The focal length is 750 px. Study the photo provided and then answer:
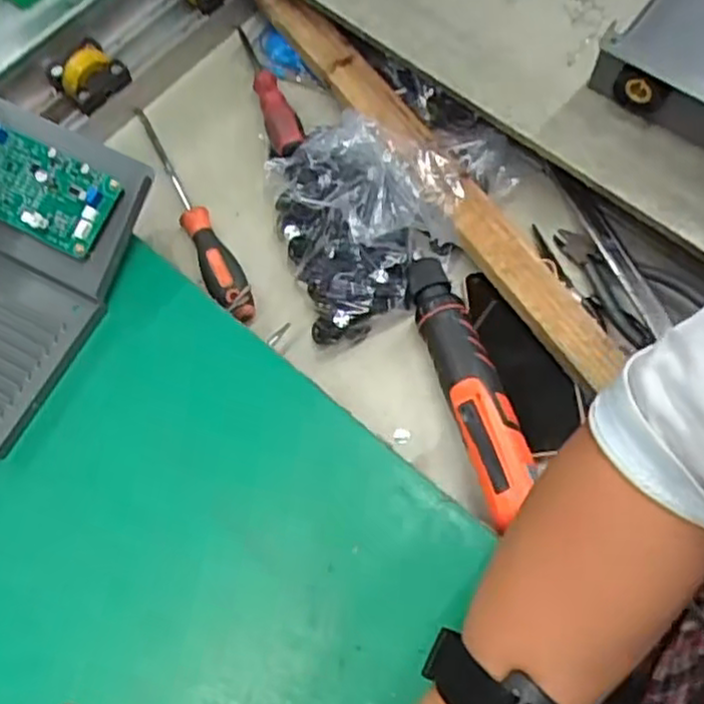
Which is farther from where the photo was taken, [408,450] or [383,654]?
[408,450]

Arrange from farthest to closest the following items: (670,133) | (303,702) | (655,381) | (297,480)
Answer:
(670,133), (297,480), (303,702), (655,381)

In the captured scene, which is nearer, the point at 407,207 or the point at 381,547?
the point at 381,547

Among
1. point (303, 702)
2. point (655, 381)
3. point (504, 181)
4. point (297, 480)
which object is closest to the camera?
point (655, 381)

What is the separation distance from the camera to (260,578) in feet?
1.484

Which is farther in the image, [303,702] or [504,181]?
[504,181]

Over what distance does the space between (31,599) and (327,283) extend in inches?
11.82

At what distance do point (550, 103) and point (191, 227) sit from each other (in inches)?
12.75

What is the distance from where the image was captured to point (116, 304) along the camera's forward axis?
20.33 inches

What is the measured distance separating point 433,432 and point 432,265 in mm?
136

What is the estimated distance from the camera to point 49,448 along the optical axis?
0.482 m

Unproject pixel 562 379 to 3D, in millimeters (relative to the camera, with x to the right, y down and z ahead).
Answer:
(160, 21, 574)

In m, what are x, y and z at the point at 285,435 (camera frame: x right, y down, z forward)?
(-0.043, 0.054, 0.486)

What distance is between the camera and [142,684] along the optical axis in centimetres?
43.9

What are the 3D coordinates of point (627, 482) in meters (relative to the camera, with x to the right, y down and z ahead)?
(0.101, 0.048, 0.275)

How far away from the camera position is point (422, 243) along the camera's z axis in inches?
24.41

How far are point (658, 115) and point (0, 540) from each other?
548 millimetres

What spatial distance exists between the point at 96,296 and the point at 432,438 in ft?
0.863

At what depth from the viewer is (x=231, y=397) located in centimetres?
49.2

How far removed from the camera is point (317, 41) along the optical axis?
2.083ft

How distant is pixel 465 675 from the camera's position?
29.9cm

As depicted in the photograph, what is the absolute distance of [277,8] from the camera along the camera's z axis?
25.94 inches

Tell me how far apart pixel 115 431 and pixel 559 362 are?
323 millimetres
